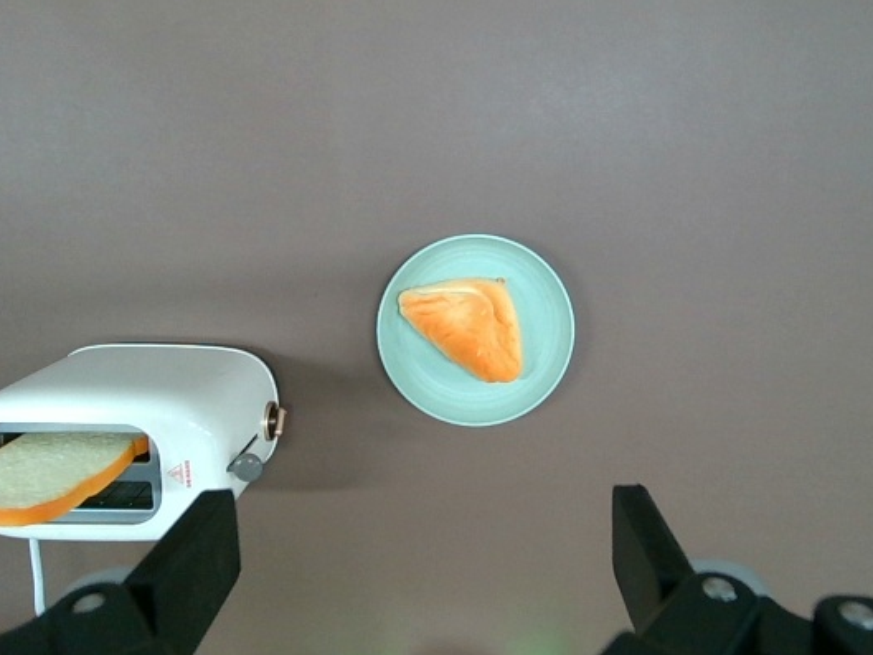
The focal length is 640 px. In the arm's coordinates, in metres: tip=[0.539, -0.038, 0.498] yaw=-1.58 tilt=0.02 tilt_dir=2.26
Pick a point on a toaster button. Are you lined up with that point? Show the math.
Toaster button: at (246, 466)
Going straight down, the gripper lands at: (472, 246)
Error right in the picture ≈ -0.191 m
Error up in the picture ≈ -0.167 m
Picture right, in the arm's axes = (cos(yaw), sin(yaw)) = (cos(-1.58), sin(-1.58)) = (-0.009, -1.000)
Picture up, in the arm's axes = (-sin(yaw), cos(yaw)) = (1.000, -0.009)
Move = error right × picture right + error up × picture up = -0.191 × (-0.009, -1.000) + (-0.167) × (1.000, -0.009) = (-0.165, 0.193) m
Target = tip + move = (0.539, -0.038) + (-0.165, 0.193) = (0.374, 0.155) m
Distance to move = √((-0.165)² + 0.193²) = 0.254 m
Lined up (within 0.02 m)? 0.254 ≥ 0.02, so no
